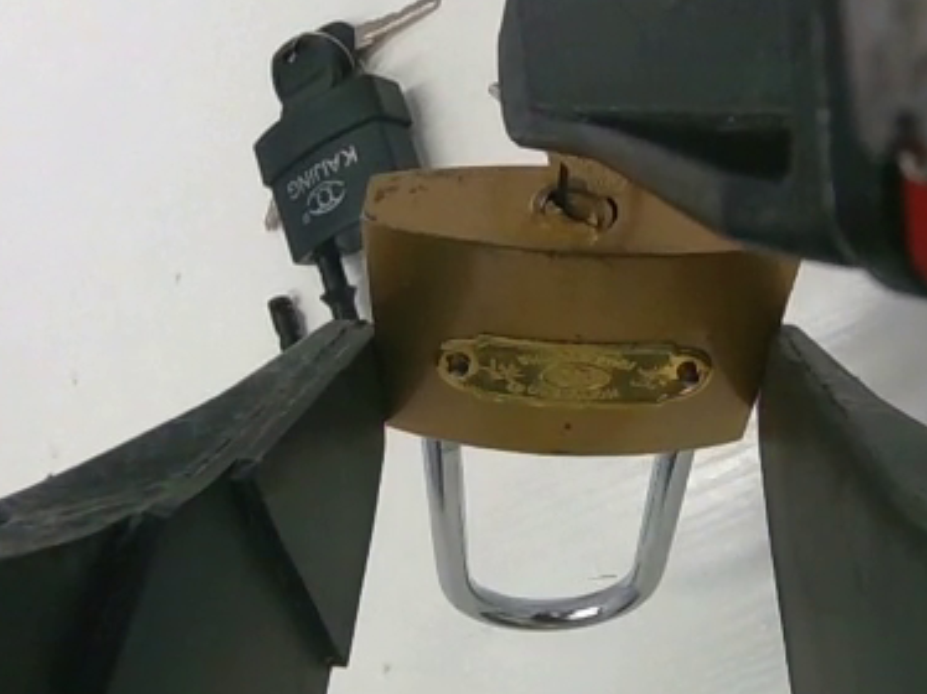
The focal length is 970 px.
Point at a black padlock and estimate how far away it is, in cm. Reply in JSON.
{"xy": [340, 132], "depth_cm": 32.4}
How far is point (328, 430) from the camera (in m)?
0.111
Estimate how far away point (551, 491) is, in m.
0.298
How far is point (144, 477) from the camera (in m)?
0.084
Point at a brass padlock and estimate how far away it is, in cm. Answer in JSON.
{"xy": [556, 313], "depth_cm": 12.7}
